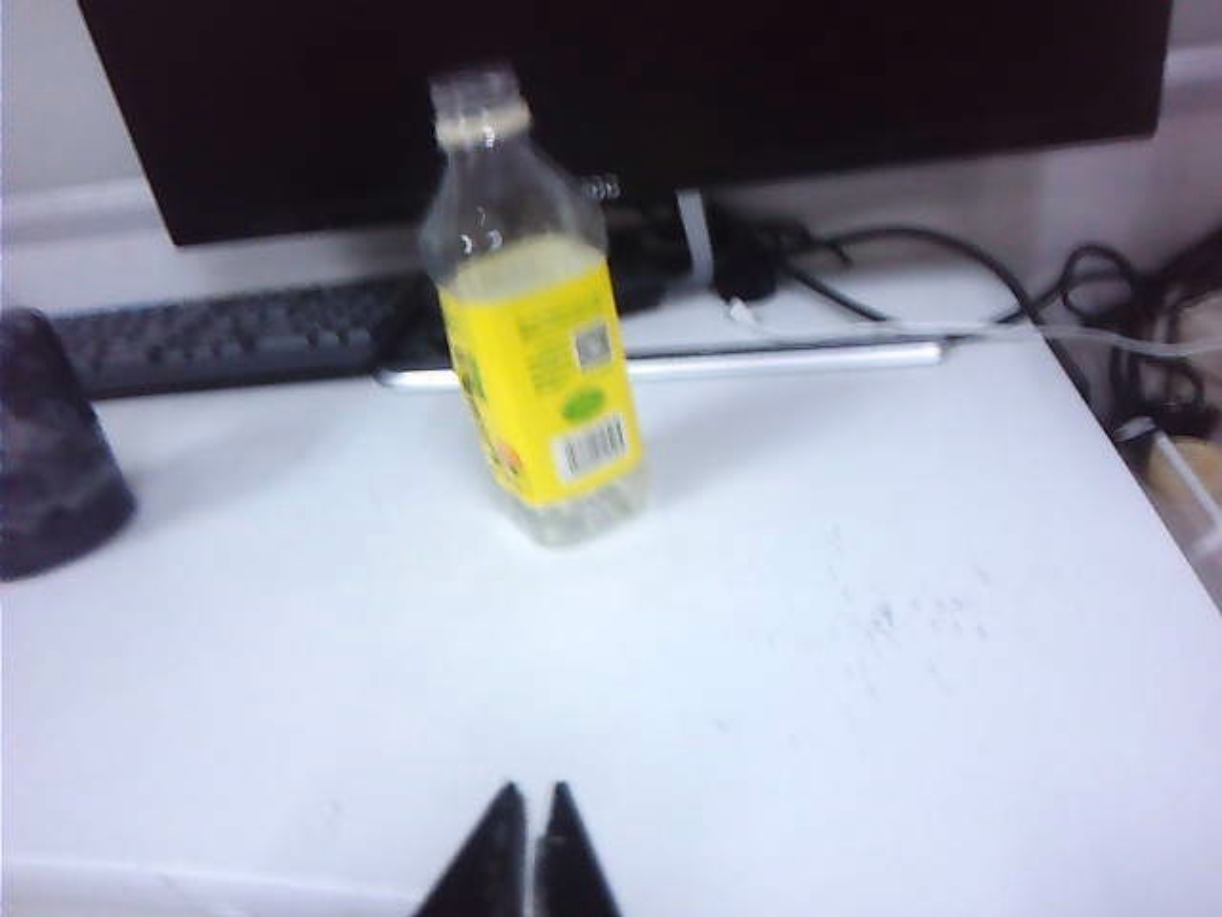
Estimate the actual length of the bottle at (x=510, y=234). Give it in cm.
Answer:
I'd say 17.0 centimeters.
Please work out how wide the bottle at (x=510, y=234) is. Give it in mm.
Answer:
Maybe 60 millimeters.
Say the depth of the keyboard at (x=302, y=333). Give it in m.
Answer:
It's about 0.523 meters away.
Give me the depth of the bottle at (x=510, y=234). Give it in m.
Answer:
It's 0.287 meters away.
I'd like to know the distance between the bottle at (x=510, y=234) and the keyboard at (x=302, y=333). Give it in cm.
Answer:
approx 28.3 centimeters
